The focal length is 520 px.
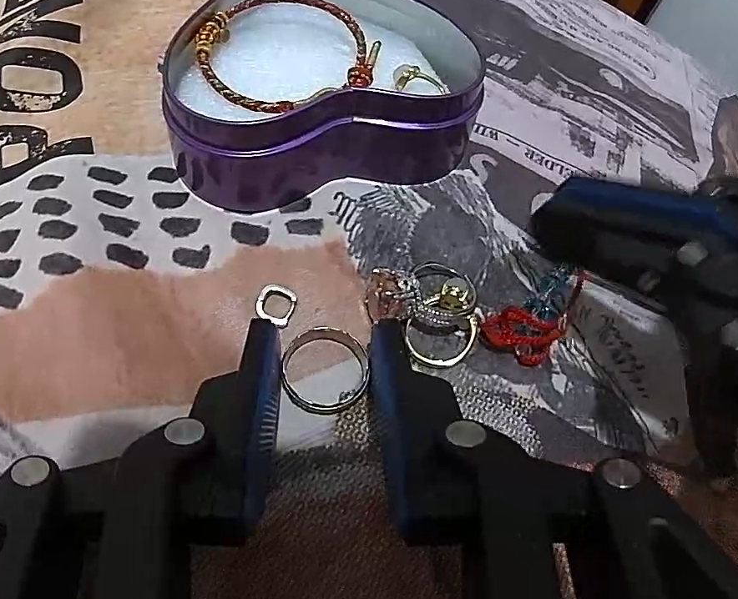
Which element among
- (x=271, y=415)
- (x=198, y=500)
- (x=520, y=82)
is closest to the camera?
(x=198, y=500)

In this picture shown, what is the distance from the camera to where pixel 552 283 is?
153 mm

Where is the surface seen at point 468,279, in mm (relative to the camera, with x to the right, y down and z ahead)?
(29, -6, 149)

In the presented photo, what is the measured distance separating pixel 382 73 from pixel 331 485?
0.400 feet

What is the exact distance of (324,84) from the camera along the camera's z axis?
5.83 inches

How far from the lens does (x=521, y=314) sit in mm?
144

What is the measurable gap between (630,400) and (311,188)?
116mm

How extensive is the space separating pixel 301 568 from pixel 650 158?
19.3cm

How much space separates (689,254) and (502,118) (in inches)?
3.98

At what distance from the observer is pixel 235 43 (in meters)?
0.154

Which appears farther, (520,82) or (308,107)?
(520,82)

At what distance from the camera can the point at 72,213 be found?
122 mm

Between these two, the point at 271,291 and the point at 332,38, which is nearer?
the point at 271,291

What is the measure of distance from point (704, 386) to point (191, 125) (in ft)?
0.435

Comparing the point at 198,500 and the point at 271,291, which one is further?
the point at 271,291

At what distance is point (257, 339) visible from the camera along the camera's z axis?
111mm

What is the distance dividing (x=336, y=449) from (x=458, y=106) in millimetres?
99

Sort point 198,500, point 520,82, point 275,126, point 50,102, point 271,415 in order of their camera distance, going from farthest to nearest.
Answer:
point 520,82 > point 50,102 > point 275,126 > point 271,415 > point 198,500

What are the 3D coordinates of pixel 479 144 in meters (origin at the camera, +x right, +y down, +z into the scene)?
(0.040, -0.053, 0.172)

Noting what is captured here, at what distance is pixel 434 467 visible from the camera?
0.081m

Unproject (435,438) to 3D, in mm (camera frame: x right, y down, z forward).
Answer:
(11, 24, 86)

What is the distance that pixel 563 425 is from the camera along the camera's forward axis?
129 mm

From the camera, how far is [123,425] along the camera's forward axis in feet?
0.314
